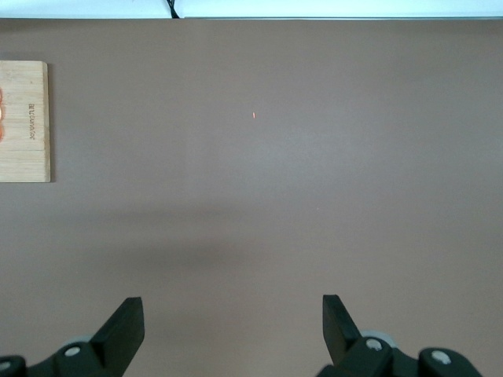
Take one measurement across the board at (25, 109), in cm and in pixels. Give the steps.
Physical size: about 23.6 cm
Opposite edges: (25, 61), (25, 181)
Size in the image = 181 - 61 = 120 px
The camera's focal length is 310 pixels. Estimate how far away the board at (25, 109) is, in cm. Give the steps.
Distance = focal length * physical size / size in the image = 310 * 23.6 / 120 = 61.0 cm
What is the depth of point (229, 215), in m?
0.624
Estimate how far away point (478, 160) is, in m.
0.627
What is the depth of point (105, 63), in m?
0.607
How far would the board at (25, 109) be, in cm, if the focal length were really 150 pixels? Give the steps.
Distance = focal length * physical size / size in the image = 150 * 23.6 / 120 = 29.5 cm
